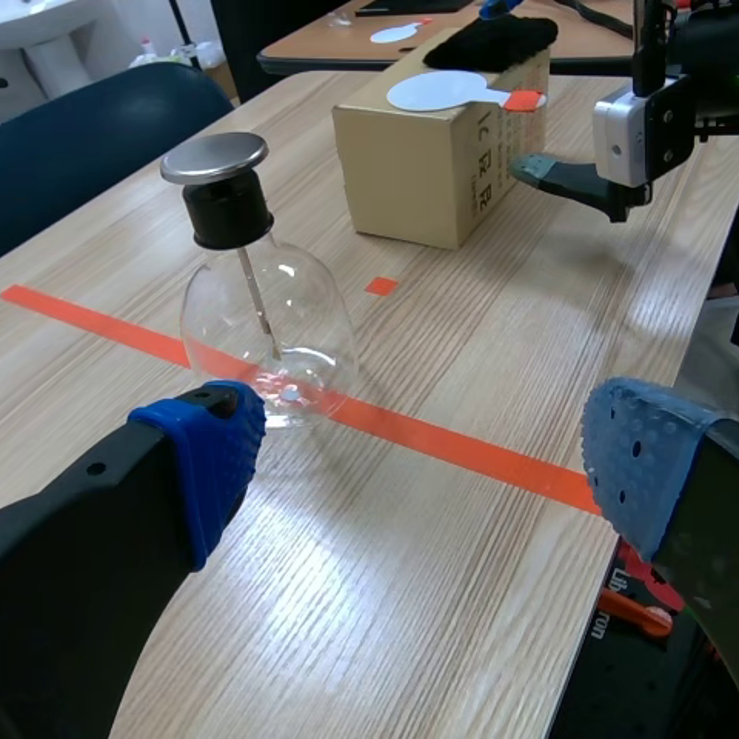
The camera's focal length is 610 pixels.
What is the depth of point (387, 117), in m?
0.416
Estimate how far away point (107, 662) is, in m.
0.087
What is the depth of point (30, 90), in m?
2.362
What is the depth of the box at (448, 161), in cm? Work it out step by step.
Real size ≈ 13.3 cm
Edges: (364, 86), (495, 203)
Size in the image = sqrt((495 - 364)^2 + (203 - 86)^2) = 176 px
Distance from the camera = focal length * real size / size in the image = 610 * 13.3 / 176 = 46.1 cm
